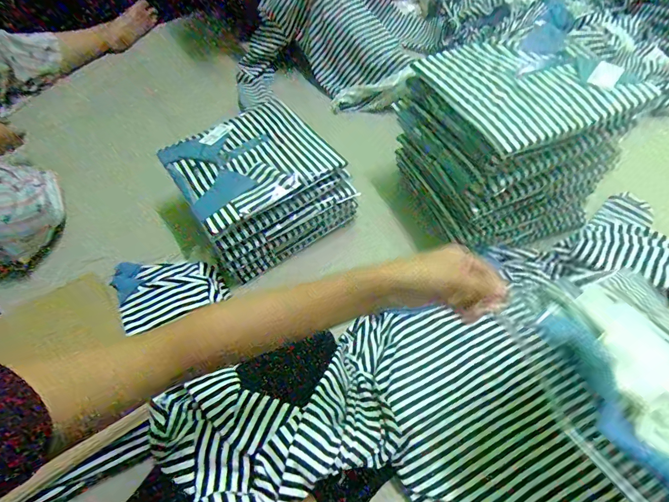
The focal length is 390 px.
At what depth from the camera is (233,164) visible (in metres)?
0.701

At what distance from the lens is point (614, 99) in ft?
1.873

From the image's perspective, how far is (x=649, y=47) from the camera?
99.5 cm

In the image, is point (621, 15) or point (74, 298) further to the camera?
point (621, 15)

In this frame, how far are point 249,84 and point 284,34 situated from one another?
0.164 m

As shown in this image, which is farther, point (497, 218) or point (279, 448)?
point (497, 218)

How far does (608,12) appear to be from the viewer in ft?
3.458

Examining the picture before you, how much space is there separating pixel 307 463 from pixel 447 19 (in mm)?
1146

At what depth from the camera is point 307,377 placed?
0.534 meters

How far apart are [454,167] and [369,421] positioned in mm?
424

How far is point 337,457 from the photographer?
0.472 metres

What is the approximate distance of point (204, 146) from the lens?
729mm

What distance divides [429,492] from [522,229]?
18.40 inches

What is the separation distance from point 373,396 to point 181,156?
538 mm

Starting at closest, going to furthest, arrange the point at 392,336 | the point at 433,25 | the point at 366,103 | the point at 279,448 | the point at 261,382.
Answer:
the point at 279,448 < the point at 261,382 < the point at 392,336 < the point at 366,103 < the point at 433,25

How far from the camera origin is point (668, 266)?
0.620 metres

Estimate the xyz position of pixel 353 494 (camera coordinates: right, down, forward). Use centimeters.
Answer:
(2.4, 31.5, 50.5)

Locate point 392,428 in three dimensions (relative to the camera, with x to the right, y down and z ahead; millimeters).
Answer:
(79, 244, 536)

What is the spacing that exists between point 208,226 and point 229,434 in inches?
12.66

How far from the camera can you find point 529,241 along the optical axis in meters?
0.752

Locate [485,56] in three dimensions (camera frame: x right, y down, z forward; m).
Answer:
(0.249, -0.321, 0.645)

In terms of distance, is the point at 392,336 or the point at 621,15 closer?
the point at 392,336

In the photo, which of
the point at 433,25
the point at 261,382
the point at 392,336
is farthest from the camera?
the point at 433,25
